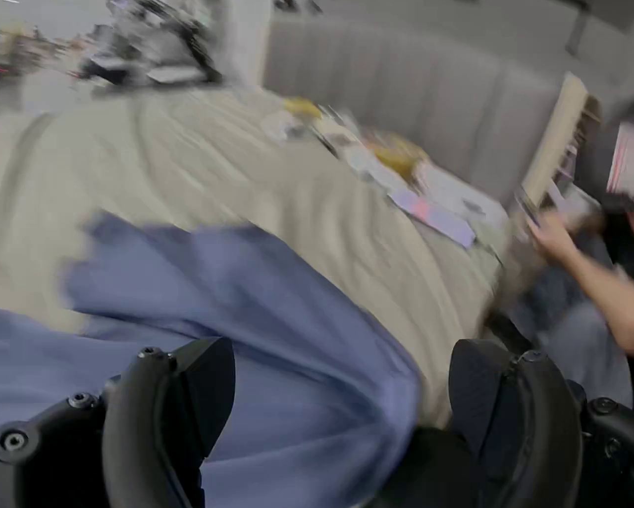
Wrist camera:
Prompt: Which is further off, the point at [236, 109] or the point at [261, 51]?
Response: The point at [261, 51]

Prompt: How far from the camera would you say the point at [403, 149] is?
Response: ~66.4 cm

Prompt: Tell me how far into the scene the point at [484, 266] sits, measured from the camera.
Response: ~42.6 cm

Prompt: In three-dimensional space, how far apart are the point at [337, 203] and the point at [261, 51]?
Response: ~97.3 cm

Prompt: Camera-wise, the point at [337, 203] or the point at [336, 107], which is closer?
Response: The point at [337, 203]

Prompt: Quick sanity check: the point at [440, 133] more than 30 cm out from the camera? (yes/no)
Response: Yes

